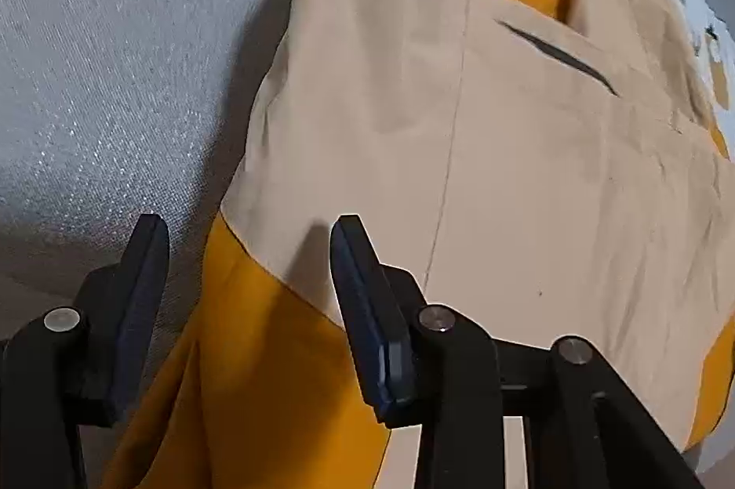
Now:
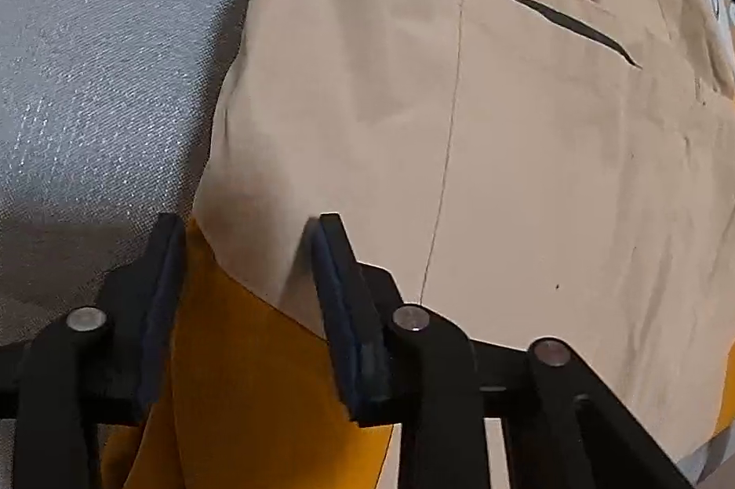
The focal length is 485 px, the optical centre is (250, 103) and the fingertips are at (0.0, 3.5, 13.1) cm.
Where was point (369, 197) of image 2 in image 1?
[378, 200]
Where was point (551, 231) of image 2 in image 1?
[535, 243]
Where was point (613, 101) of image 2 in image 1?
[596, 126]
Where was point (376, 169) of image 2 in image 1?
[387, 178]
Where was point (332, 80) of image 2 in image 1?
[352, 96]
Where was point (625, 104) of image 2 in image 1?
[606, 130]
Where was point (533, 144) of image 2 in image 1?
[521, 163]
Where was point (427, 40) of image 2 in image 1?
[435, 63]
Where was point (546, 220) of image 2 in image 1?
[531, 233]
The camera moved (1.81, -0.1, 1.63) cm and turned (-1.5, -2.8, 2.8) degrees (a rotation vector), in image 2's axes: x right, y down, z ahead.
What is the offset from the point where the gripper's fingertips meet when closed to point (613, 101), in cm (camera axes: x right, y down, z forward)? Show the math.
Match in image 1: (596, 126)
Lens distortion: too large to triangulate
Depth by eye: about 21.1 cm
Right of the camera: about 19.9 cm
Down from the camera: about -0.1 cm
From the fingertips = (right, down, depth) - fingertips = (19.9, -0.1, 21.1) - (0.0, 3.5, 13.1) = (19.9, -3.6, 8.0) cm
Would closing now pinch that exact spot? no
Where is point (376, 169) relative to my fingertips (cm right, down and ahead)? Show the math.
Match in image 1: (387, 178)
Lens distortion: small
Corrected for the turn = (387, 178) rotated by (1.5, 2.8, -2.8) degrees = (416, 159)
Disparity in x = 416 - 376 = 40 px
Pixels from centre = 416 - 250 = 166 px
Depth = (focal length * move right - pixels from centre * move ahead) / disparity = (485 * 1.81 - 166 * 1.63) / 40 = (877.85 - 270.58) / 40 = 607.27 / 40 = 15.2 cm
Right of the camera: about 4.1 cm
Down from the camera: about 2.2 cm
From the fingertips = (right, down, depth) - fingertips = (4.1, 2.2, 15.2) - (0.0, 3.5, 13.1) = (4.1, -1.3, 2.1) cm
Would closing now pinch that exact spot? no
